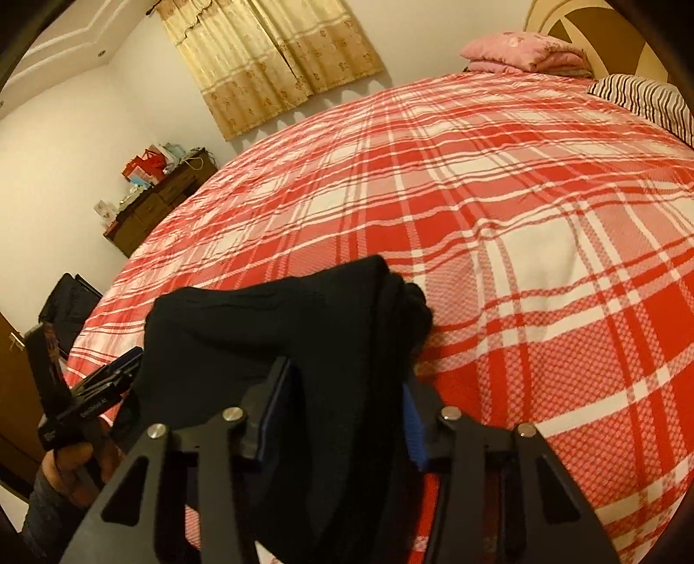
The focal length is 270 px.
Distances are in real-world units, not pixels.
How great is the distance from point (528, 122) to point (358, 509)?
0.443m

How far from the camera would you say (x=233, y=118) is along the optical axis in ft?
5.929

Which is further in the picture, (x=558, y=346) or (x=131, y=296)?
(x=131, y=296)

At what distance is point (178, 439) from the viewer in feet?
0.206

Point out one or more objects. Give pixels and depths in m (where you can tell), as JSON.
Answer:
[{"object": "pants", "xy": [278, 321], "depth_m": 0.126}, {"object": "dark bag", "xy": [68, 303]}]

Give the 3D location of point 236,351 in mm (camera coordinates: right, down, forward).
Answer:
(-54, 29, 132)

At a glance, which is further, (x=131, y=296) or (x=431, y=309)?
(x=131, y=296)

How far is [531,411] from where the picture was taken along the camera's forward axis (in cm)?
6.9

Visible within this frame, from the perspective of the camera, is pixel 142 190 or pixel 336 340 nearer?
pixel 336 340

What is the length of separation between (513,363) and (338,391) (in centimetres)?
6.7

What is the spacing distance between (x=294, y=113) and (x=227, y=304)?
223.7cm

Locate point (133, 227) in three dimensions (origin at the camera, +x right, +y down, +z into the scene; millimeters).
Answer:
(-1538, -508, 1532)

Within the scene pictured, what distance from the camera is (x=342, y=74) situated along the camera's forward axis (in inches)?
57.52

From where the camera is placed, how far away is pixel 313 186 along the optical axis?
32.9cm

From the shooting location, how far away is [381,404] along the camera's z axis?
0.309 ft

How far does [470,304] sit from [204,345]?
0.145m

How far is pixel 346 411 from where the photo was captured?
0.093m

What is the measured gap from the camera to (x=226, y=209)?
1.519 ft
